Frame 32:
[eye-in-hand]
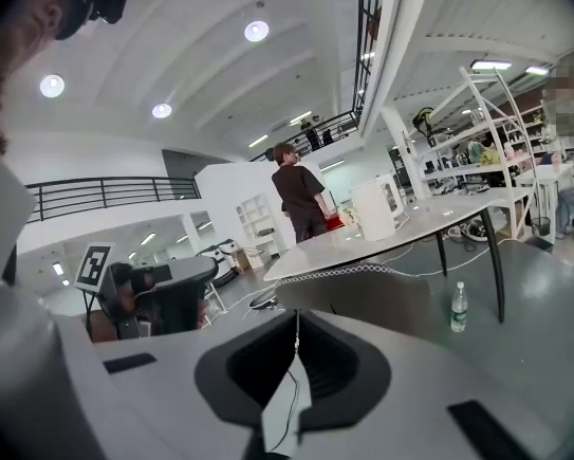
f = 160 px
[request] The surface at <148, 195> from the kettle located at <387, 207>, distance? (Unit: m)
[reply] roughly 5.62m
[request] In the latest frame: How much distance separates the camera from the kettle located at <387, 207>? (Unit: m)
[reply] Somewhere near 0.60m.
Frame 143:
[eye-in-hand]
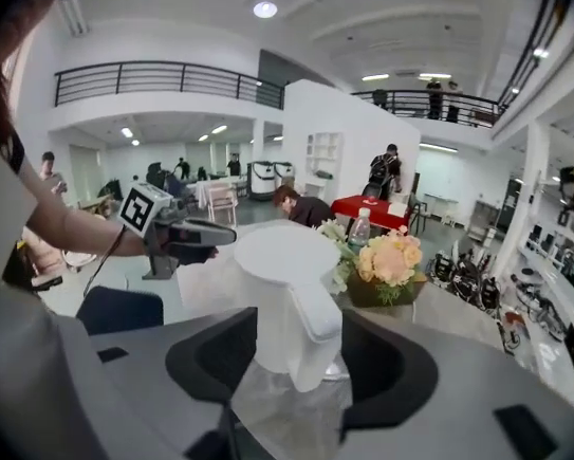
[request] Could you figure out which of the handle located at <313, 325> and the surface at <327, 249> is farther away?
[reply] The surface at <327, 249>, I'd say.
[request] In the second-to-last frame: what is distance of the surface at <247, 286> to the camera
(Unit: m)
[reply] About 3.29m from the camera.
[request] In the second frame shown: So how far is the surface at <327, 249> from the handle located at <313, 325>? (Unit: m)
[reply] It's about 0.11m.
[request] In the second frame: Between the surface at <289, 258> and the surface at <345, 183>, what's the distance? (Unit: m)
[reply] Close to 4.02m.
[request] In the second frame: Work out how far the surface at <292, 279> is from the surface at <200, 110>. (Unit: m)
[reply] approx 5.19m
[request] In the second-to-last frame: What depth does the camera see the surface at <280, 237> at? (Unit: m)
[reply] Approximately 4.65m.
